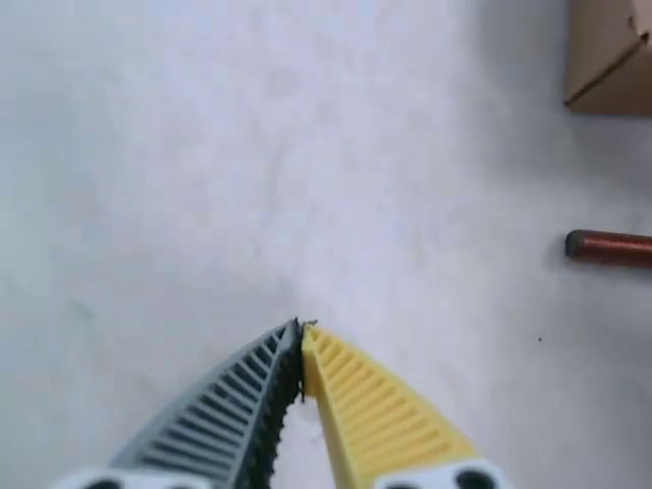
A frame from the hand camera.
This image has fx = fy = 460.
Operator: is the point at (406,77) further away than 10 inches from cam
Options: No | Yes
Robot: No
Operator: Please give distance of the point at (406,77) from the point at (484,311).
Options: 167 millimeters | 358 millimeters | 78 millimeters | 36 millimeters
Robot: 78 millimeters
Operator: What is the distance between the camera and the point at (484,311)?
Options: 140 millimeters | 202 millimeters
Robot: 140 millimeters
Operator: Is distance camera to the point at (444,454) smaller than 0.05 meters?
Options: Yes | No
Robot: No
